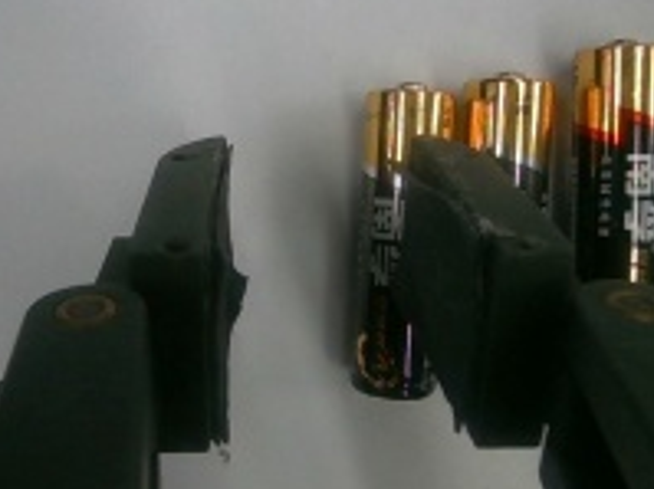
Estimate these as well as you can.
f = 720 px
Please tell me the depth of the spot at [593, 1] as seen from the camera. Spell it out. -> Five inches.
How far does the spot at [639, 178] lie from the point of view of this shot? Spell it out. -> Five inches.
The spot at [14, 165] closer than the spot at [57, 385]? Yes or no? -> No.
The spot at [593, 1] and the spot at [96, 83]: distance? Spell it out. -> Three inches.
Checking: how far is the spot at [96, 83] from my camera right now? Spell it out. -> Five inches.
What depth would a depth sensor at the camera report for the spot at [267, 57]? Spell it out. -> Five inches.
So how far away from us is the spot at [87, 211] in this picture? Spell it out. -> Five inches.
